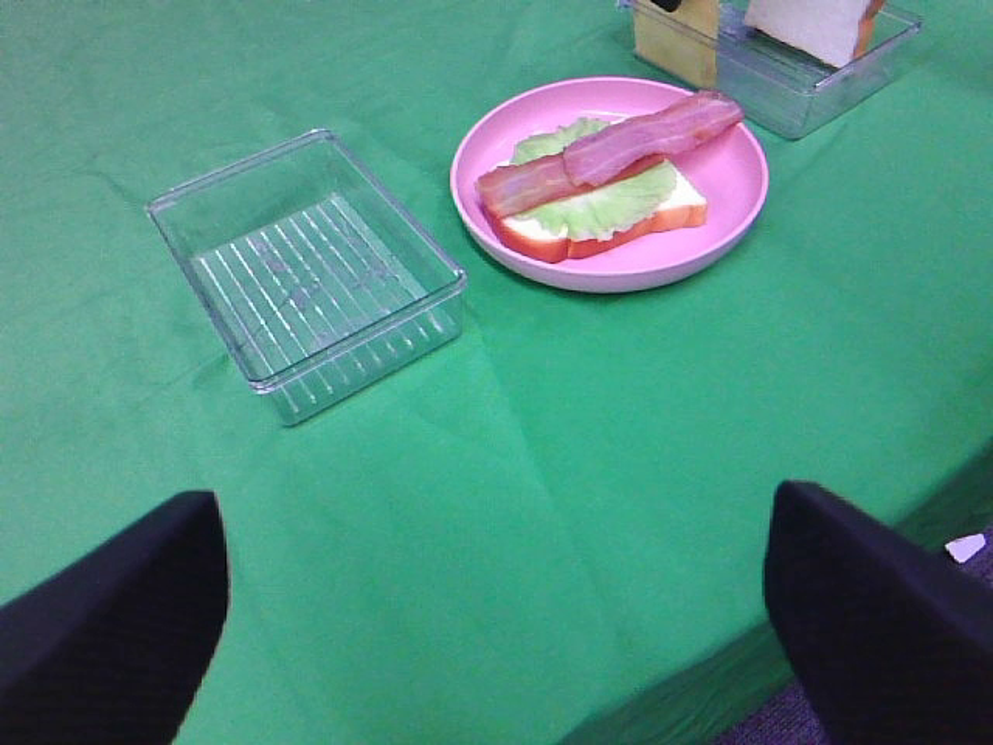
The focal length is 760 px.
The reddish bacon strip at pixel (x=636, y=143) sits 523 millimetres from the camera.
The white bread slice at pixel (x=832, y=30) appears at a camera distance of 608 millimetres.
From one end to the other, the reddish bacon strip at pixel (x=636, y=143) is roughly 191 millimetres.
